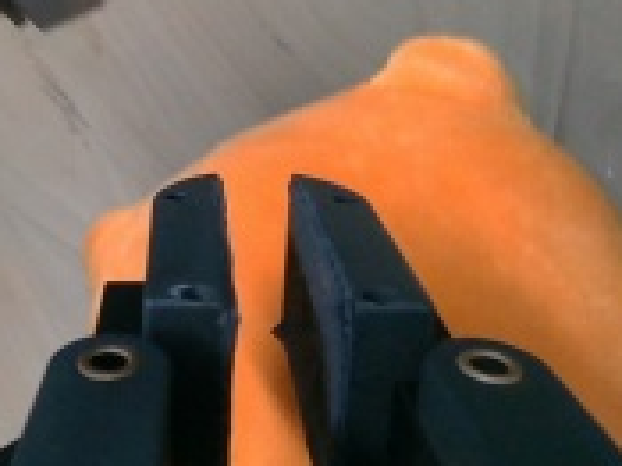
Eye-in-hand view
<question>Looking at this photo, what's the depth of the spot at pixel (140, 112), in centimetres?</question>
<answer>approx. 29 cm</answer>
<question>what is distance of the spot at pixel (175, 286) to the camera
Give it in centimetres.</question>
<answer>approx. 7 cm</answer>
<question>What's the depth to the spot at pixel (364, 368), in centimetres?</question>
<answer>approx. 8 cm</answer>
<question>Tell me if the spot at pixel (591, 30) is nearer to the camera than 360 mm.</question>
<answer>yes</answer>
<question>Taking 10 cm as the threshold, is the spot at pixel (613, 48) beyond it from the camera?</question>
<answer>yes</answer>
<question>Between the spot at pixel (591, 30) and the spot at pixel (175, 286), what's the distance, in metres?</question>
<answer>approx. 0.14 m</answer>
